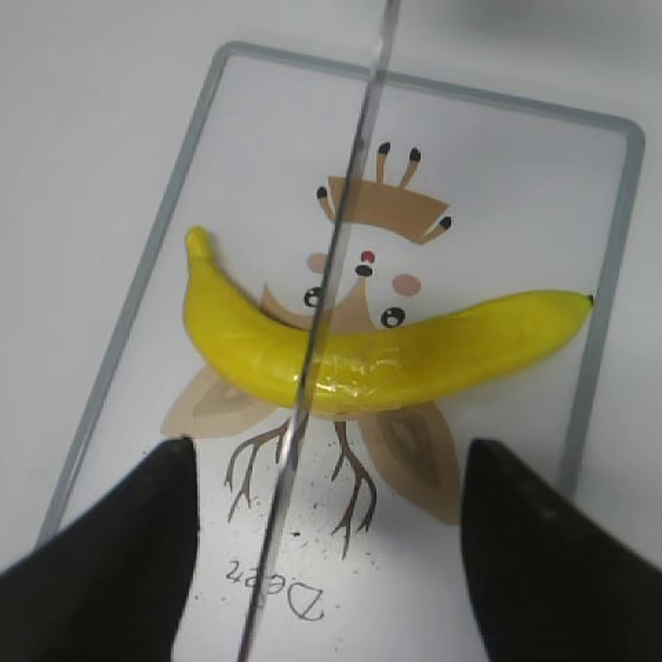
**Question:** In image terms, is the knife at (287, 468) left of the end effector?
**Answer:** Yes

**Question:** How far to go forward till I'm level with the knife at (287, 468)? I need it in cm. No need to be exact. Leave out the unit.
**Answer:** 17

